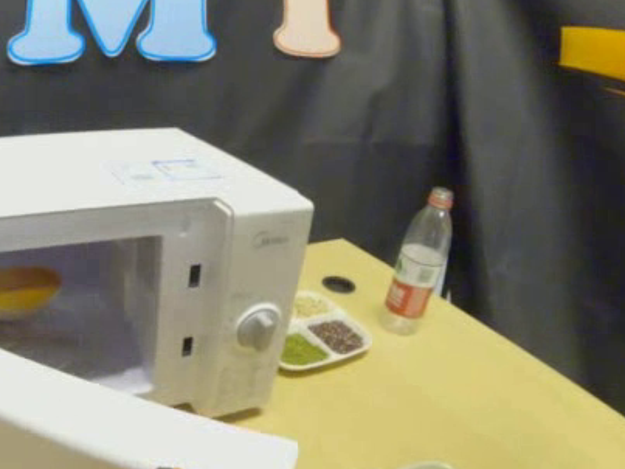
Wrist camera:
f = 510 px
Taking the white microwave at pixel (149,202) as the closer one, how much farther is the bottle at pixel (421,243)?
0.341 m

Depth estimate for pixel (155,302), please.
0.401 m

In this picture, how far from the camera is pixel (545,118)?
0.985 m

